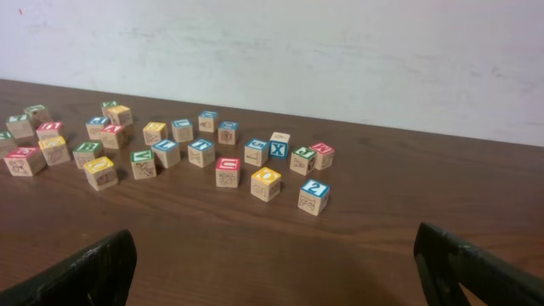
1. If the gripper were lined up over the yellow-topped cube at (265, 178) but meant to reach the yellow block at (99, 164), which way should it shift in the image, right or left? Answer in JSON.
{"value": "left"}
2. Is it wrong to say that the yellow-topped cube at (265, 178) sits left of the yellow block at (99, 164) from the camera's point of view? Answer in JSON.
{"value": "yes"}
